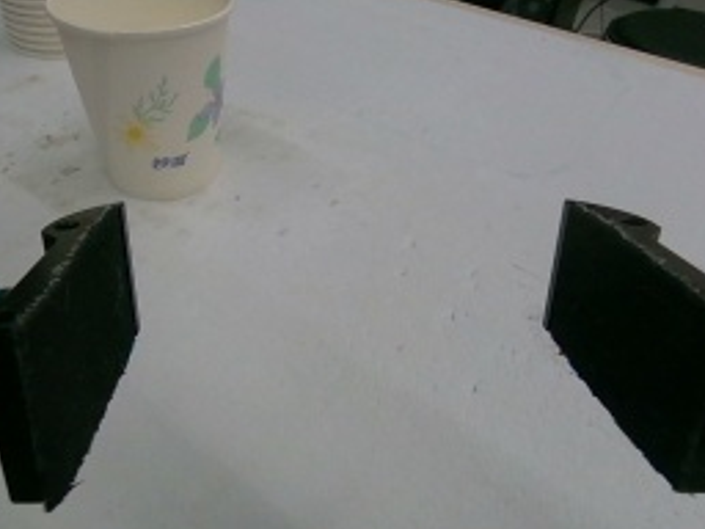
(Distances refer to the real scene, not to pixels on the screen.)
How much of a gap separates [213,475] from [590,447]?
0.386 feet

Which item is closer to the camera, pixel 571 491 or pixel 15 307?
pixel 15 307

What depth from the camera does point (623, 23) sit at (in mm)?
1110

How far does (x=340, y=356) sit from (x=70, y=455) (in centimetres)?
13.4

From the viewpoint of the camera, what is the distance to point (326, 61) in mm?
390

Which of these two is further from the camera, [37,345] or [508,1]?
[508,1]

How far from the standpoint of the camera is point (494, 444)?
0.192 m

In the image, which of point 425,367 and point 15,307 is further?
point 425,367

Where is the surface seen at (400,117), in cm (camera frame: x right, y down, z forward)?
(2.6, -8.3, 34.2)

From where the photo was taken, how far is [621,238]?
98mm

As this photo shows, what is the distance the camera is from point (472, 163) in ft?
1.026

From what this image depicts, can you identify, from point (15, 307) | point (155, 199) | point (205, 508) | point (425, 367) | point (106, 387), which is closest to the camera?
point (15, 307)

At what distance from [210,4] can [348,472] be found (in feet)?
0.645

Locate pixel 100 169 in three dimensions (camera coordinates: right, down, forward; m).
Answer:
(-0.121, -0.046, 0.278)

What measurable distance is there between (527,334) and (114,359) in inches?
6.55

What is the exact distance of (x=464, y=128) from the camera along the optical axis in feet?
1.114

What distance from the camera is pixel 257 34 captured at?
41.4 centimetres

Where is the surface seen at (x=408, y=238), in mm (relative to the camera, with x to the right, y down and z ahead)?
(24, -11, 262)

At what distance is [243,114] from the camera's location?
1.082 ft

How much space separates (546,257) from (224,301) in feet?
0.449

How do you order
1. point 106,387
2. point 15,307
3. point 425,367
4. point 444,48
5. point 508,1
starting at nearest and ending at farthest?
point 15,307, point 106,387, point 425,367, point 444,48, point 508,1

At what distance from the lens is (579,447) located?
0.195 meters

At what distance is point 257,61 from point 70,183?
162mm
